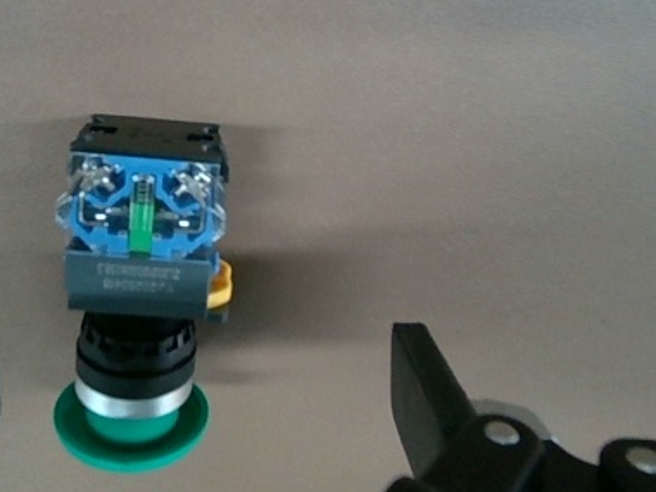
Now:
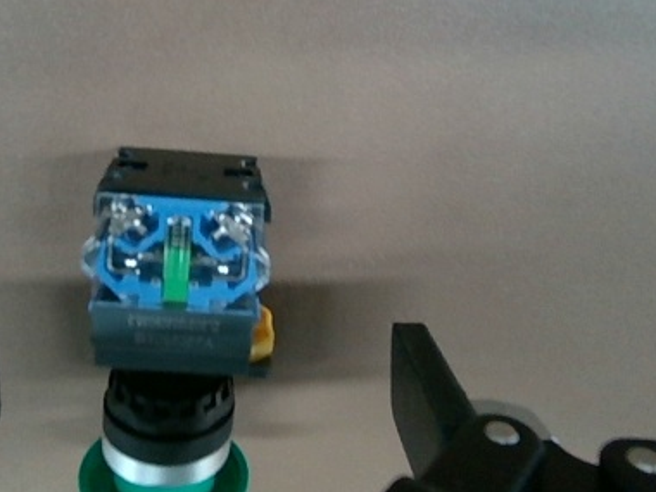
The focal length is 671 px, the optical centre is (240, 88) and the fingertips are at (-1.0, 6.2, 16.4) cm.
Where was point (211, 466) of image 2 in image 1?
[173, 402]
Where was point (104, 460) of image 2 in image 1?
[77, 397]
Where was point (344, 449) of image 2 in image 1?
[299, 396]
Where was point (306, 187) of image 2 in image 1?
[264, 153]
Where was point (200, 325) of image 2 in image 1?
[162, 273]
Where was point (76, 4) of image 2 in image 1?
out of view
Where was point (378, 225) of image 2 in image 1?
[331, 189]
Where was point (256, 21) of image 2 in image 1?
[219, 0]
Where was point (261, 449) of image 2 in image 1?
[222, 394]
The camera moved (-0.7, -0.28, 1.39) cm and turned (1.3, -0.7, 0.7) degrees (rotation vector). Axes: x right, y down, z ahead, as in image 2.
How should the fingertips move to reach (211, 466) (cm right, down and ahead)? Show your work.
In image 1: (173, 402)
Lens distortion: small
Corrected for the turn = (173, 402) rotated by (-1.3, 0.7, -0.7) degrees = (185, 421)
Shift in y = 421 - 466 = -45 px
Pixels from centre = 421 - 88 = 333 px
Depth = (focal length · move down - pixels from centre · move ahead) / shift = (671 · (-0.28) - 333 · 1.39) / (-45) = (-187.88 - 462.87) / (-45) = -650.75 / (-45) = 14.5 cm
Right of the camera = (x - centre x) · depth / focal length = (211 - 240) · 14.5 / 671 = -0.6 cm
Down from the camera = (y - centre y) · depth / focal length = (466 - 88) · 14.5 / 671 = 8.2 cm
Offset = (right, down, depth) - fingertips = (-0.6, 8.2, 14.5) - (-1.0, 6.2, 16.4) = (0.4, 2.0, -1.9) cm
Between the fingers? no
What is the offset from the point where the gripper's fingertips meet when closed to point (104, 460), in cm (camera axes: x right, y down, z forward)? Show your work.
In image 1: (77, 397)
Lens distortion: small
Corrected for the turn = (77, 397) rotated by (-1.3, 0.7, -0.7) degrees = (88, 417)
Shift in y = 417 - 460 = -43 px
Pixels from centre = 417 - 88 = 329 px
Depth = (focal length · move down - pixels from centre · move ahead) / shift = (671 · (-0.28) - 329 · 1.39) / (-43) = (-187.88 - 457.31) / (-43) = -645.19 / (-43) = 15.0 cm
Right of the camera = (x - centre x) · depth / focal length = (104 - 240) · 15.0 / 671 = -3.0 cm
Down from the camera = (y - centre y) · depth / focal length = (460 - 88) · 15.0 / 671 = 8.3 cm
Offset = (right, down, depth) - fingertips = (-3.0, 8.3, 15.0) - (-1.0, 6.2, 16.4) = (-2.0, 2.1, -1.4) cm
Between the fingers? no
